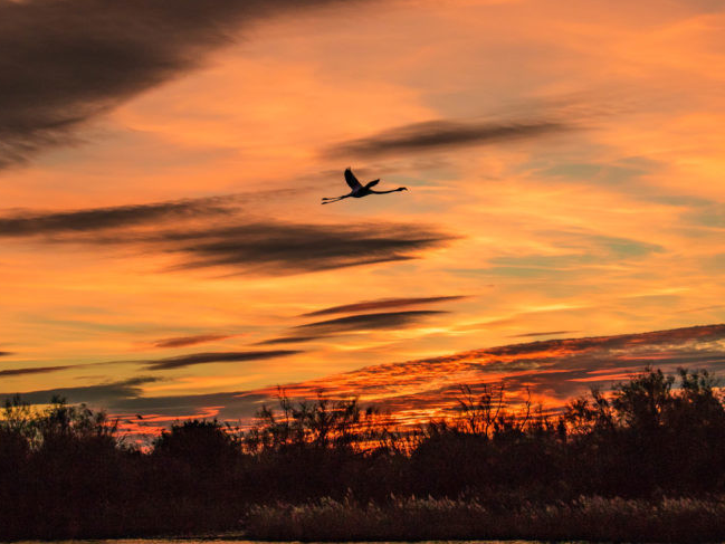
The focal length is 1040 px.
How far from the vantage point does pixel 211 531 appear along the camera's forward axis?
45.2 metres

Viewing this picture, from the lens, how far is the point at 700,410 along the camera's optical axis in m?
43.7

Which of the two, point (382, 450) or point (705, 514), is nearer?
point (705, 514)

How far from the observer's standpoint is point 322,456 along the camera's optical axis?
4902cm

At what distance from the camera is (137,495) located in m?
49.4

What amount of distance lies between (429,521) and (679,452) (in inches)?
413

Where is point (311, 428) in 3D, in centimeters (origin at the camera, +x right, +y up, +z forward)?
(-248, -753, 4977)

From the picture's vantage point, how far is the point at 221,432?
69.1 meters

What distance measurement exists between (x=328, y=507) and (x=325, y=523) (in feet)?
3.45

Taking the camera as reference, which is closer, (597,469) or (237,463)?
(597,469)

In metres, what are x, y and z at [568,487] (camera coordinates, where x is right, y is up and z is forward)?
(8.18, -8.61, 41.80)

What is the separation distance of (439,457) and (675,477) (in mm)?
10162

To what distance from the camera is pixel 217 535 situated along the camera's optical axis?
4354 centimetres

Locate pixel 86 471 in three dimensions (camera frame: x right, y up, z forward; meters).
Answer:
(-13.02, -9.44, 48.34)

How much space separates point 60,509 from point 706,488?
2782 centimetres

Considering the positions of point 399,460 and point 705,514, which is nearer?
point 705,514

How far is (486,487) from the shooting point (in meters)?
43.4

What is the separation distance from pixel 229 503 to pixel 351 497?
6.34 metres

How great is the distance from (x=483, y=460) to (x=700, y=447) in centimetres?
934

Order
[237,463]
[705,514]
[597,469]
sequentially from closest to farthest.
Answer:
[705,514] < [597,469] < [237,463]

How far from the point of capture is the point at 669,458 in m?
41.9

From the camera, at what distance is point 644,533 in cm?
3548

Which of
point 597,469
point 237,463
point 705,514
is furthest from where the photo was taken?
point 237,463
